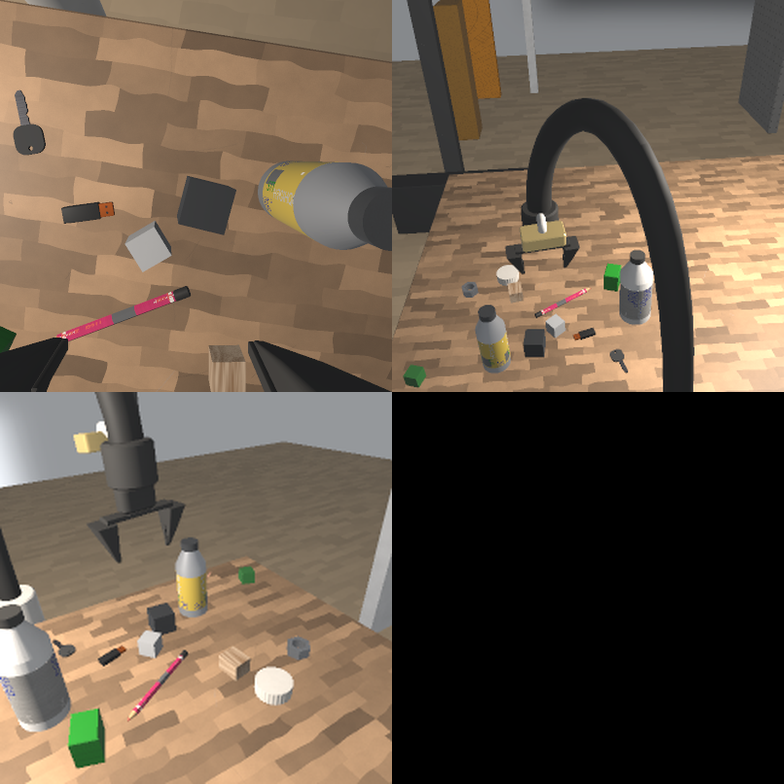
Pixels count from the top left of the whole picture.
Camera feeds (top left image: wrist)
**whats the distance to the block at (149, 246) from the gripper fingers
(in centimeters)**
About 14.1 centimeters

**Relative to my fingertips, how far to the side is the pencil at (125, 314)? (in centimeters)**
Left: 3.5 centimeters

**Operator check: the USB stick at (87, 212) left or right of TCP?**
Left

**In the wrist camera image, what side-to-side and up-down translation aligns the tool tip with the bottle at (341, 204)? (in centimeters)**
Right: 9.6 centimeters, then up: 5.1 centimeters

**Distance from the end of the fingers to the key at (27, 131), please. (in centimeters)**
About 22.3 centimeters

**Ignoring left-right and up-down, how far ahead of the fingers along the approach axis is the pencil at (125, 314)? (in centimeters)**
About 16.0 centimeters

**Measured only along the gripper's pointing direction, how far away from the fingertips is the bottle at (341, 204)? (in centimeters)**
About 5.0 centimeters

